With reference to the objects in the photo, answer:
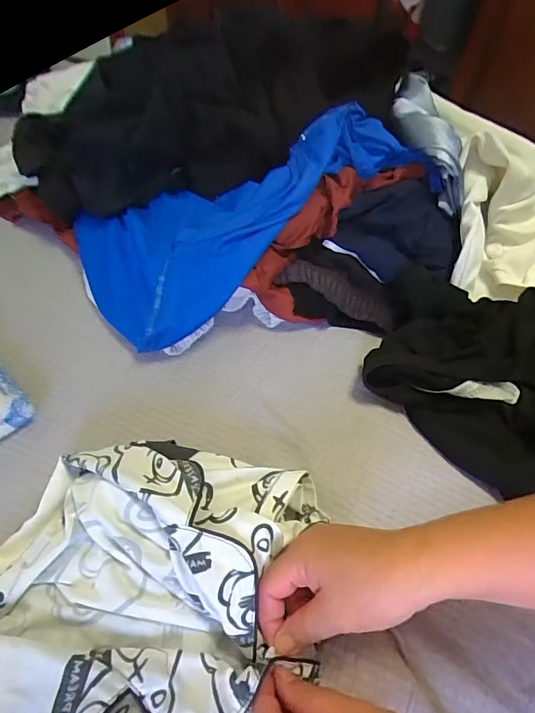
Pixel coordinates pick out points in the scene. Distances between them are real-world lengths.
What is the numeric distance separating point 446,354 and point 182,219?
1.045 ft

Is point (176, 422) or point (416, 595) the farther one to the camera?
point (176, 422)

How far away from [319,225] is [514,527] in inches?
14.31

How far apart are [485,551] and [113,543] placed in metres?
0.239

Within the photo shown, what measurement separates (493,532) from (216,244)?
35.2 cm

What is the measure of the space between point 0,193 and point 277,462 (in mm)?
519

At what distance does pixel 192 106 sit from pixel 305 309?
25.6cm

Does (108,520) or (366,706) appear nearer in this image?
(366,706)

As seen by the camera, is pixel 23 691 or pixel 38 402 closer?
pixel 23 691

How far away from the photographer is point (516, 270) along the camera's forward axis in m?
0.524

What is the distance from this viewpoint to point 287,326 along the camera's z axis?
50.7 cm

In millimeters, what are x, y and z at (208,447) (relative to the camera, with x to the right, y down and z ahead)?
(-56, 87, 411)

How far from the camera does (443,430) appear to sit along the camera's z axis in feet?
1.424

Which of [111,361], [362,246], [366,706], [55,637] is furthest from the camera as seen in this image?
[362,246]

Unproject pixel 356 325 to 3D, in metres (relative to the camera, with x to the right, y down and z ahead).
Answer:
(0.105, -0.037, 0.512)

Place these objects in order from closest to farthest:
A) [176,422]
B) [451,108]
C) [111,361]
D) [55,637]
[55,637]
[176,422]
[111,361]
[451,108]

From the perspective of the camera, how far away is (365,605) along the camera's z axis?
0.248m

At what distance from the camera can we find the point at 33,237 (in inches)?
22.99

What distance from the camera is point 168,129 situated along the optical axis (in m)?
0.496

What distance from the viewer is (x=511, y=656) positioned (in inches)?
12.73

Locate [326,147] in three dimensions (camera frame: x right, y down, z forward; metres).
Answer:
(0.072, -0.255, 0.529)

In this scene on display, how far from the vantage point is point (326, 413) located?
442 mm

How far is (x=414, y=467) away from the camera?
0.414 m
